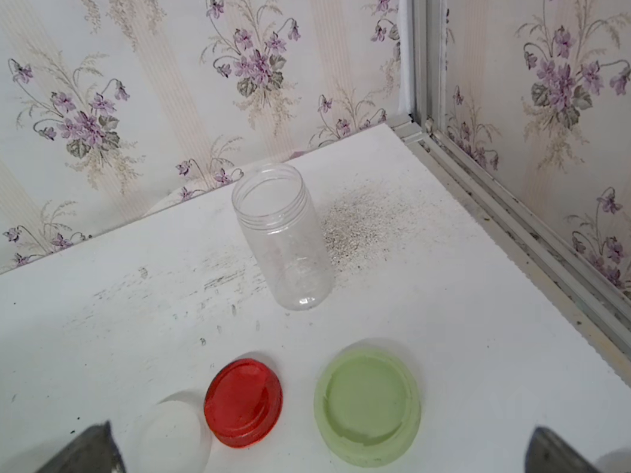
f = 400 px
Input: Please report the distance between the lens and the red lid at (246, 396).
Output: Approximately 32.5 centimetres
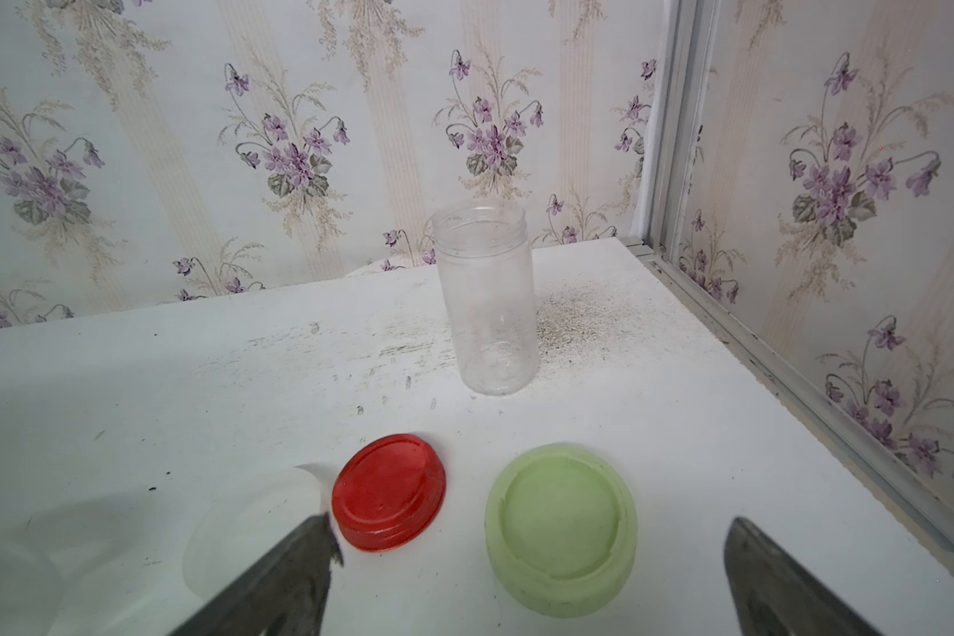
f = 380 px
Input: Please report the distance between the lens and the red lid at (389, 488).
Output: Approximately 21.9 centimetres
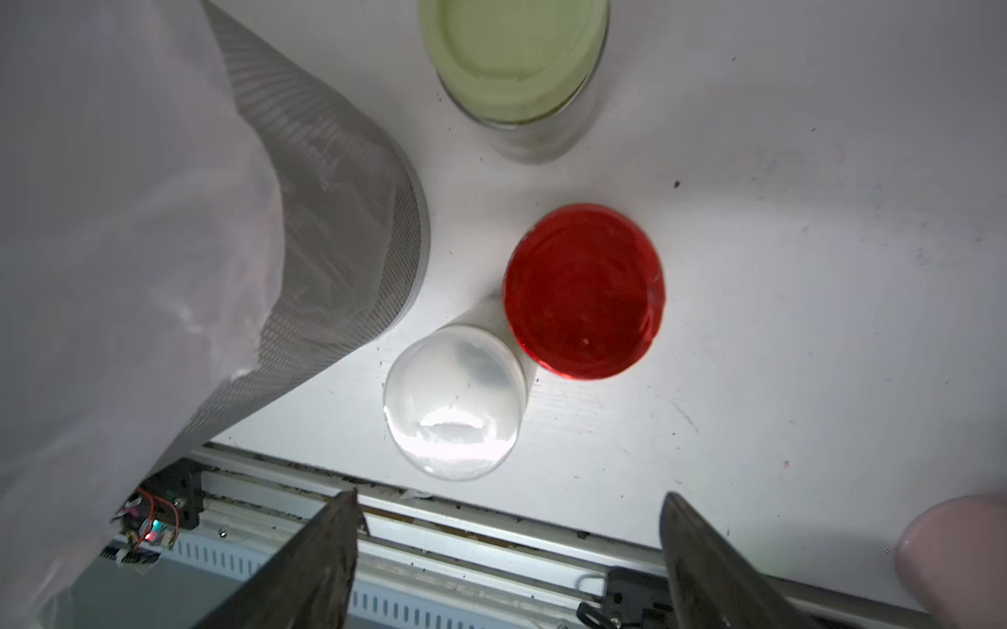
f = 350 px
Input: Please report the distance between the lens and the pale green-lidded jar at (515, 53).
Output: Approximately 15.3 centimetres
